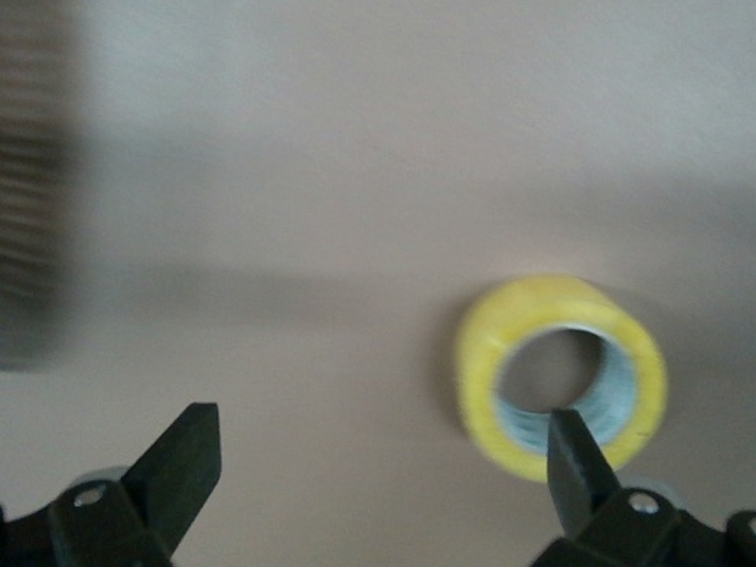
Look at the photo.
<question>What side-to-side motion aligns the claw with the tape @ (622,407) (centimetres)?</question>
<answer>The side-to-side move that centers the gripper on the tape @ (622,407) is 12.6 centimetres to the right.</answer>
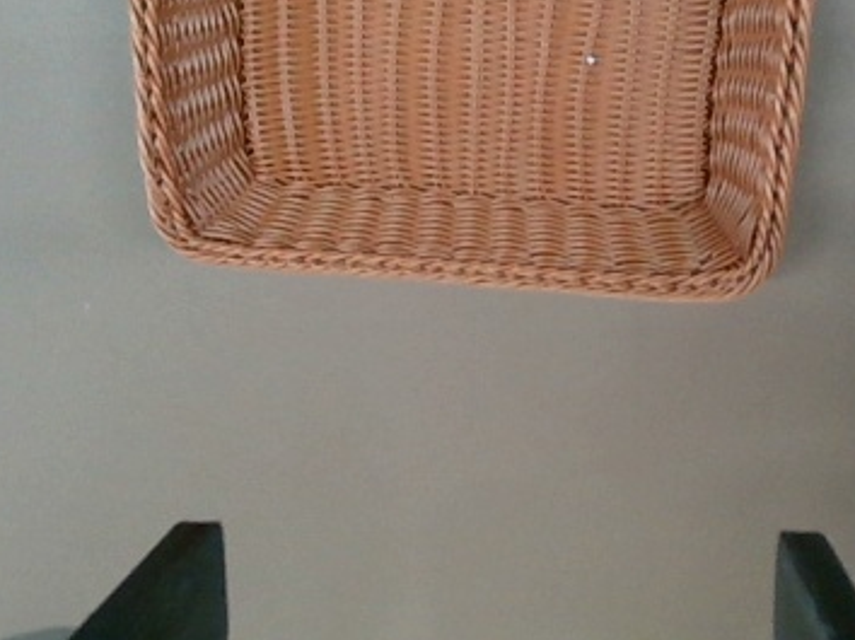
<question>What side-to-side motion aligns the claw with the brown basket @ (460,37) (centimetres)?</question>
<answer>The side-to-side move that centers the gripper on the brown basket @ (460,37) is 4.8 centimetres to the left.</answer>
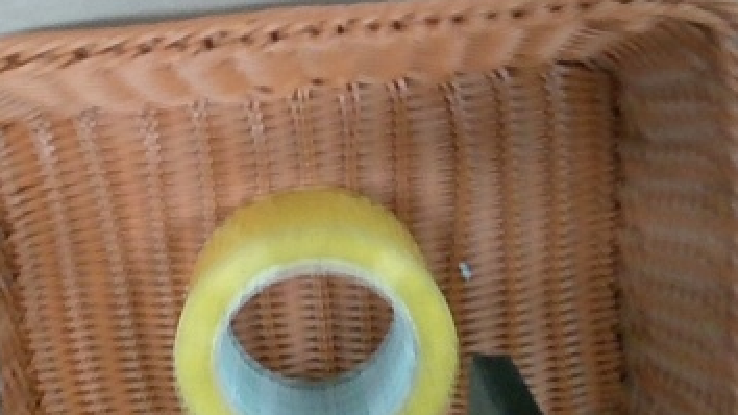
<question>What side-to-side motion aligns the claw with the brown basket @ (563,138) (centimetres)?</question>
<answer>The side-to-side move that centers the gripper on the brown basket @ (563,138) is 13.2 centimetres to the right.</answer>
